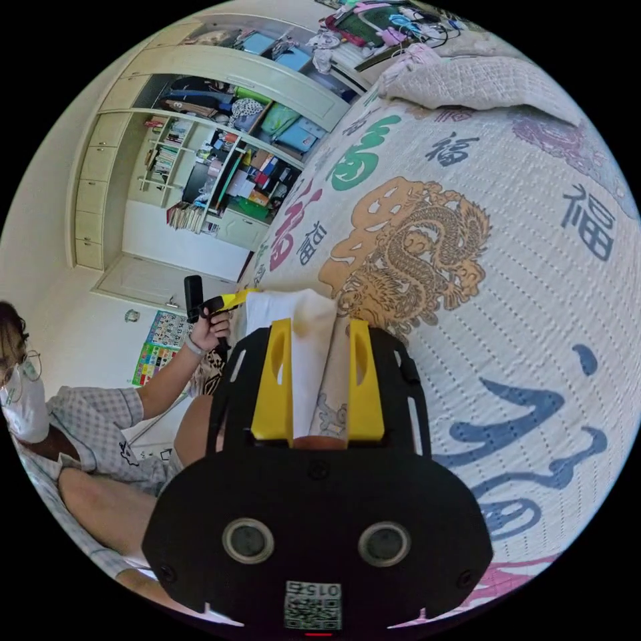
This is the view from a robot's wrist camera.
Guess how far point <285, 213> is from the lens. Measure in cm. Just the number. 46.0
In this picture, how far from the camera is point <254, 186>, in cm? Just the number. 172.7
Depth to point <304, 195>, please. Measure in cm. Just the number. 37.4
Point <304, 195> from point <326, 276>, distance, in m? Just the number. 0.280
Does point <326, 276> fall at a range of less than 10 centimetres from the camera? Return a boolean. False
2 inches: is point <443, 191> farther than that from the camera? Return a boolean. True
